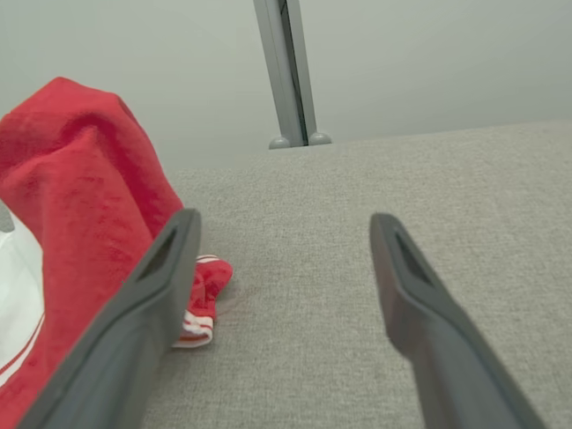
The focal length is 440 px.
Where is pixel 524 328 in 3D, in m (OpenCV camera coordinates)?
(0.121, 0.057, 0.217)

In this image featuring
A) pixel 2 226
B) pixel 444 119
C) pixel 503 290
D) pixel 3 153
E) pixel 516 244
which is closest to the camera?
pixel 3 153

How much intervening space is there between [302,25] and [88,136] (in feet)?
1.74

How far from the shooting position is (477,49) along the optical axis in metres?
0.62

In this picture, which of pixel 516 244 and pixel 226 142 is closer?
pixel 516 244

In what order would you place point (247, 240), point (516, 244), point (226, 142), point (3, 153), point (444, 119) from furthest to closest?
1. point (226, 142)
2. point (444, 119)
3. point (247, 240)
4. point (516, 244)
5. point (3, 153)

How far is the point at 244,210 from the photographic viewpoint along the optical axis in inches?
13.52

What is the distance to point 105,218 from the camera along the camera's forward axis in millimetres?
178

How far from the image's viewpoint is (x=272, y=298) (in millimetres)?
261

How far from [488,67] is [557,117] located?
14.2cm

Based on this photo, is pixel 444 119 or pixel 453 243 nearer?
pixel 453 243

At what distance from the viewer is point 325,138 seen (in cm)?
73.4

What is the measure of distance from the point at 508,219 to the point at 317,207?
13.2cm

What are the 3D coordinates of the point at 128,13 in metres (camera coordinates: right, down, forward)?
(-0.245, -0.311, 0.655)

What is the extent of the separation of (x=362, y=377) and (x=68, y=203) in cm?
15.4

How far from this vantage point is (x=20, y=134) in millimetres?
173

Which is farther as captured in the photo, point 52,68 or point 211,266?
point 52,68

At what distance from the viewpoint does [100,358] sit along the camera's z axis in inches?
2.68

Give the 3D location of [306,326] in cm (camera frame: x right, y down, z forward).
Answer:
(1.1, 6.1, 23.9)

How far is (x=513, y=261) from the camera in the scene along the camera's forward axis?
0.831ft

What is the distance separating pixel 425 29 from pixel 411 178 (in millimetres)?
371

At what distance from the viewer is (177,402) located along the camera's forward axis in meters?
0.22
